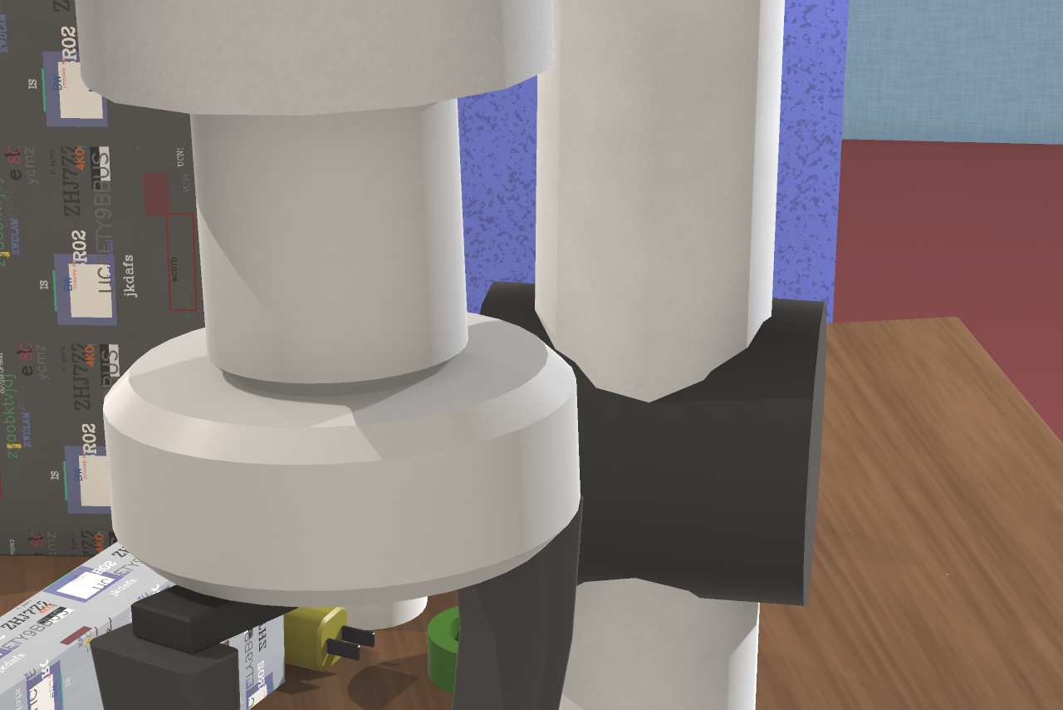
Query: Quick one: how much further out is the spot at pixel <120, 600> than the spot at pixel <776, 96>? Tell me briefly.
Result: Around 0.203 m deeper.
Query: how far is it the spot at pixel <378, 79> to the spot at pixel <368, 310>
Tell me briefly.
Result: Estimated: 0.042 m.
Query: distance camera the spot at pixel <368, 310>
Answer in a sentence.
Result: The depth is 0.457 m.
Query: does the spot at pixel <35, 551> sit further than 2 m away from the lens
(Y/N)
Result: N.
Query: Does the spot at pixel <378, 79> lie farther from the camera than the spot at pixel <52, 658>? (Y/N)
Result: N.
